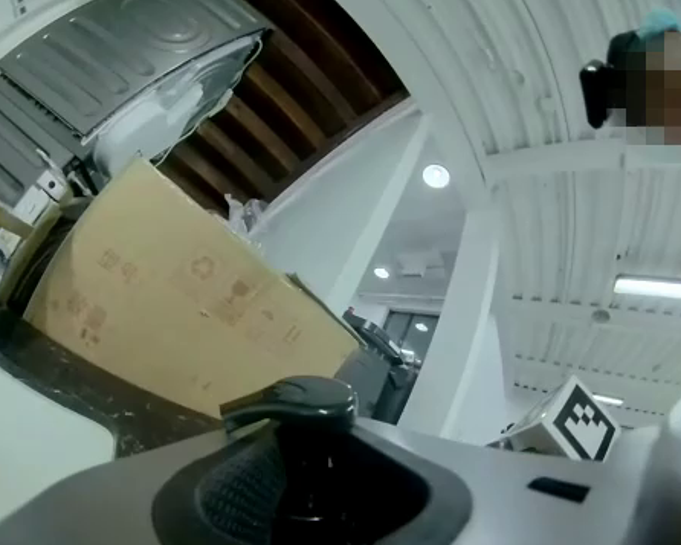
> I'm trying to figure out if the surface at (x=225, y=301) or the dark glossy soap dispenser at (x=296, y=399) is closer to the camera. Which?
dark glossy soap dispenser at (x=296, y=399)
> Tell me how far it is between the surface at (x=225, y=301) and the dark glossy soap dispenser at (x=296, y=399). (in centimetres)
26.5
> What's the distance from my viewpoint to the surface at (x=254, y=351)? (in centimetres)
33.2
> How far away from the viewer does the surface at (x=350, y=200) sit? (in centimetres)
114.0
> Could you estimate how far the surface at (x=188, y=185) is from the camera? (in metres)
1.724
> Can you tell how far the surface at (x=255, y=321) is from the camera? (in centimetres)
33.1
